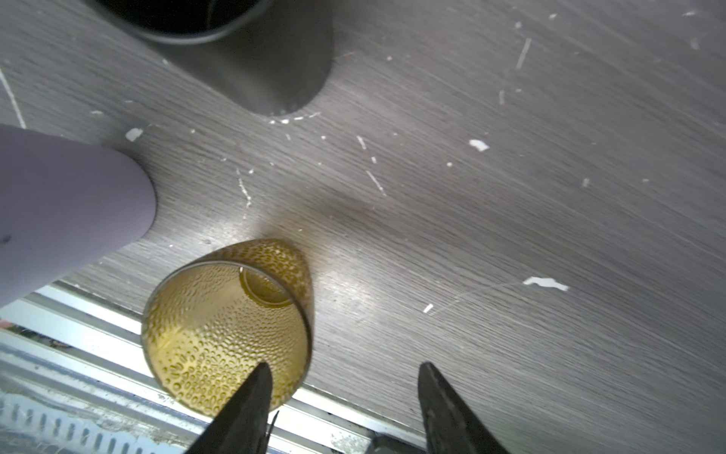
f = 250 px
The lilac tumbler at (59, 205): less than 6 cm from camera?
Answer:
nope
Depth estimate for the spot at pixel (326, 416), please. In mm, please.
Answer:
211 mm or so.
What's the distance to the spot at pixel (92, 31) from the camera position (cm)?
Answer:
Somewhere near 15.2 cm.
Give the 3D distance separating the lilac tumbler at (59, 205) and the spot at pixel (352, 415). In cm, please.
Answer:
About 22.5 cm, straight-line.
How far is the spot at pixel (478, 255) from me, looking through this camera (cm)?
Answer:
18.4 cm from the camera.
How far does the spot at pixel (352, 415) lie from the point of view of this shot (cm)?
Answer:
Roughly 21.0 cm.
